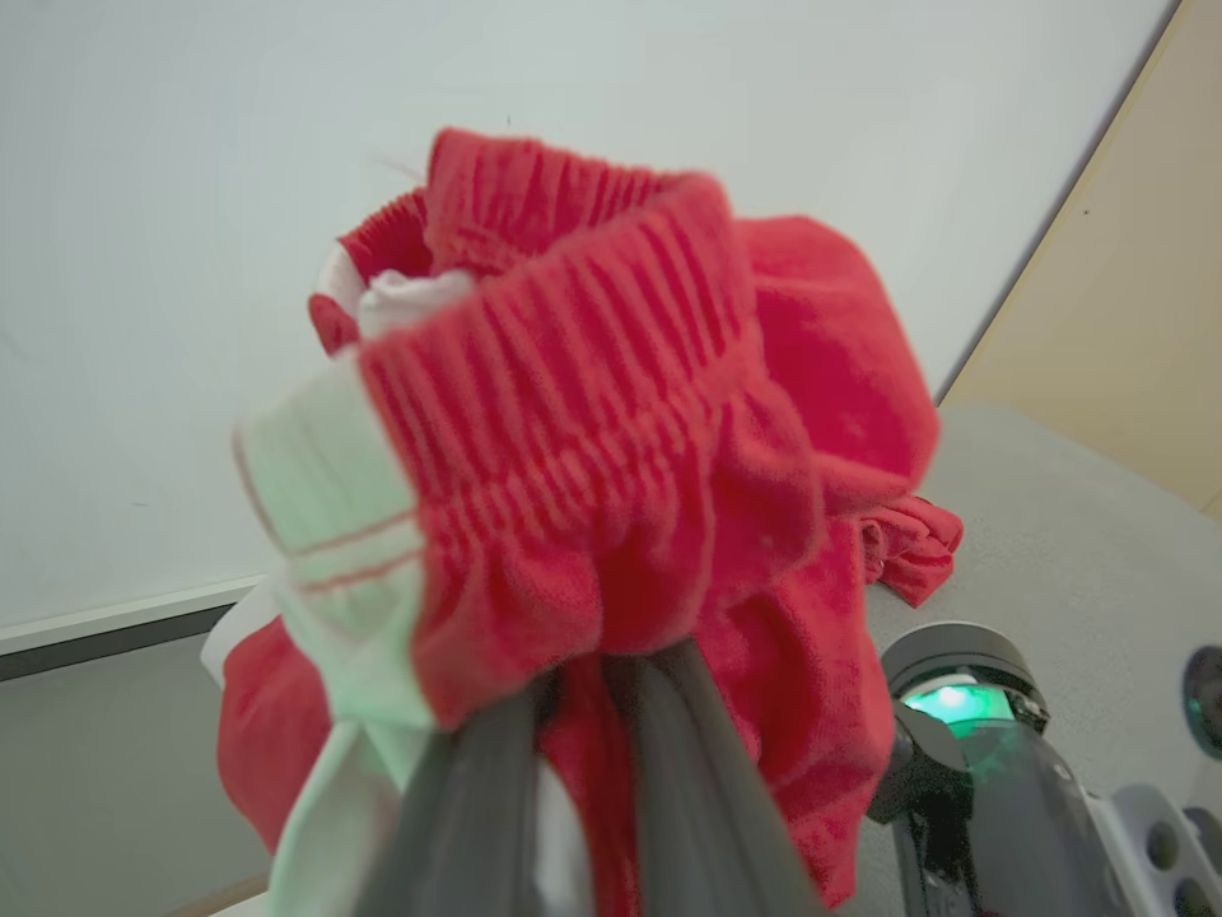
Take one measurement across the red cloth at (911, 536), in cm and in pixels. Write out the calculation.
Actual span ~ 7.6 cm
Opposite edges: (888, 584), (929, 502)
Span in pixels = sqrt((929 - 888)**2 + (584 - 502)**2) = 92 px
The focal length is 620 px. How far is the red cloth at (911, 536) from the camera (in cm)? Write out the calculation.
Distance = focal length * actual span / span in pixels = 620 * 7.6 / 92 = 51.2 cm
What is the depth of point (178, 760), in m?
0.617
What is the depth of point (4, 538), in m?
0.545
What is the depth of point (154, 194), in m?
0.475
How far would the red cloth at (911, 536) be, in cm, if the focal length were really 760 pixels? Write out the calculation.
Distance = focal length * actual span / span in pixels = 760 * 7.6 / 92 = 62.8 cm
